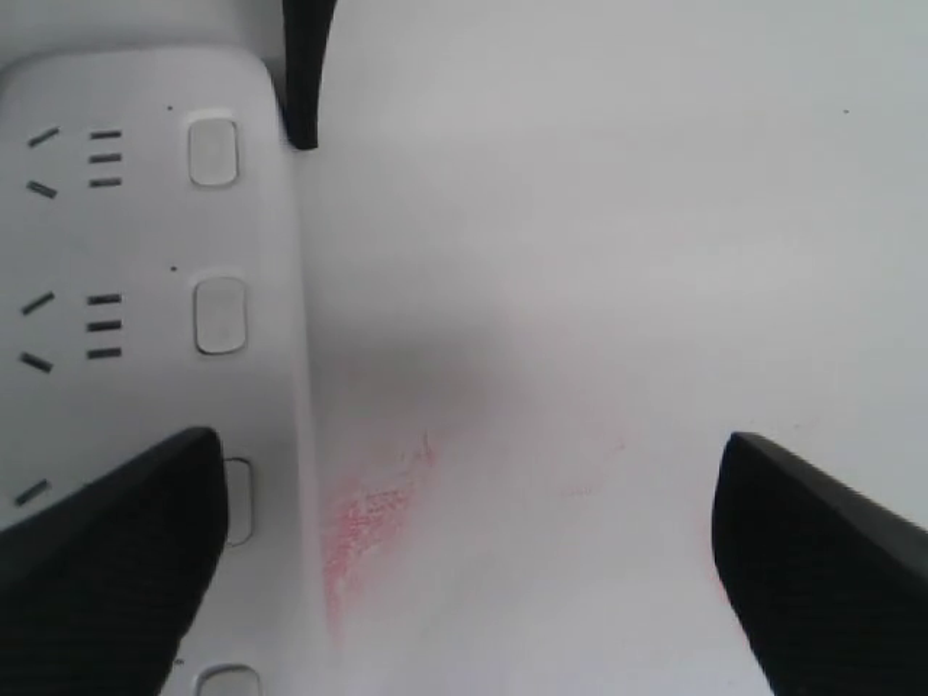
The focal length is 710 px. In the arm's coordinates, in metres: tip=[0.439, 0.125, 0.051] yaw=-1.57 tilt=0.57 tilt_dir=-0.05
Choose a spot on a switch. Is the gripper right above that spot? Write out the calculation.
Switch: at (221, 318)
Where the gripper would land: (455, 501)
Gap right in the image ≈ -0.056 m
Gap up in the image ≈ 0.041 m
Image right, in the arm's axes = (cos(yaw), sin(yaw)) = (cos(-1.57), sin(-1.57)) = (0.001, -1.000)
Image up, in the arm's axes = (-sin(yaw), cos(yaw)) = (1.000, 0.001)
Move = gap right × image right + gap up × image up = -0.056 × (0.001, -1.000) + 0.041 × (1.000, 0.001) = (0.041, 0.056) m
Target = tip + move = (0.439, 0.125) + (0.041, 0.056) = (0.480, 0.181) m
Distance to move = √(0.041² + 0.056²) = 0.069 m
Lined up (within 0.02 m)? 0.069 ≥ 0.02, so no
